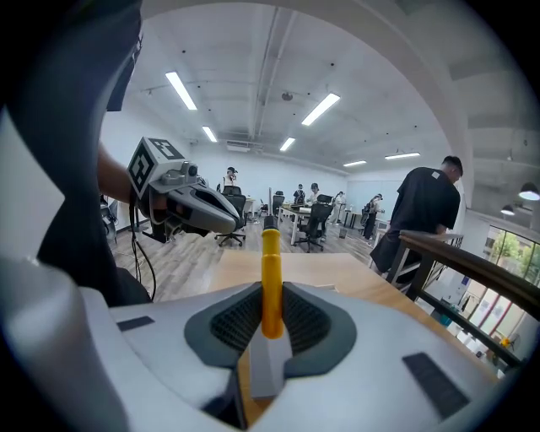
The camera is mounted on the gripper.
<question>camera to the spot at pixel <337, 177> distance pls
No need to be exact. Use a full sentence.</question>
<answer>The z-distance from the camera to the spot at pixel <337, 177> is 552 centimetres.</answer>
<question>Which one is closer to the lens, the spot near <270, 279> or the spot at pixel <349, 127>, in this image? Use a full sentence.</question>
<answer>Depth-wise, of the spot near <270, 279> and the spot at pixel <349, 127>, the nearer is the spot near <270, 279>.</answer>
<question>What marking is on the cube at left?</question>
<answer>Black and white square fiducial markers</answer>
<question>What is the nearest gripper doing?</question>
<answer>Holding a yellow, dark-tipped object upright</answer>
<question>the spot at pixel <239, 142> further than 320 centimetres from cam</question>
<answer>Yep</answer>
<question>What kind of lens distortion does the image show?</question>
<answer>Wide-angle fisheye distortion</answer>
